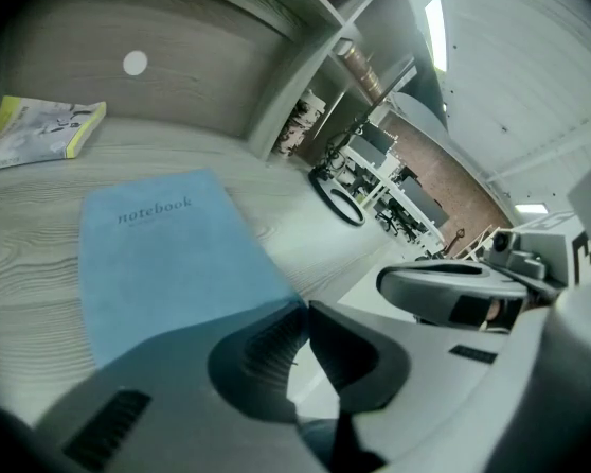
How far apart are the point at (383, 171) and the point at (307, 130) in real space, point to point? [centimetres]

I get 218.7 centimetres.

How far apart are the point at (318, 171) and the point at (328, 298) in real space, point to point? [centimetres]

I get 34.9 centimetres.

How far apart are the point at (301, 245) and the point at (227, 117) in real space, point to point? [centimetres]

I get 36.9 centimetres.

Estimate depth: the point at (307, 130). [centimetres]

It's roughly 37.6 centimetres from the lens.

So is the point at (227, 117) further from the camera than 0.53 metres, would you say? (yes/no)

No.

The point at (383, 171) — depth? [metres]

The depth is 2.030 metres.

